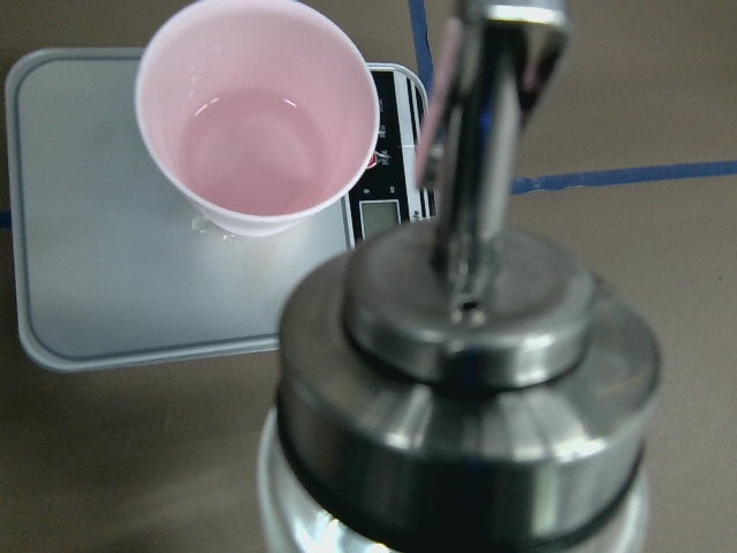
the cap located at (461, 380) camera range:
11.4 cm
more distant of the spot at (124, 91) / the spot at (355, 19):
the spot at (355, 19)
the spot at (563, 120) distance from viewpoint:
33.9 cm
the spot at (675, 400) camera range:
33.5 cm
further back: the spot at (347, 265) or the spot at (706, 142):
the spot at (706, 142)
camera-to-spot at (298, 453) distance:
12.5 cm
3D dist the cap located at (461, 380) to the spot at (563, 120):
27.7 cm
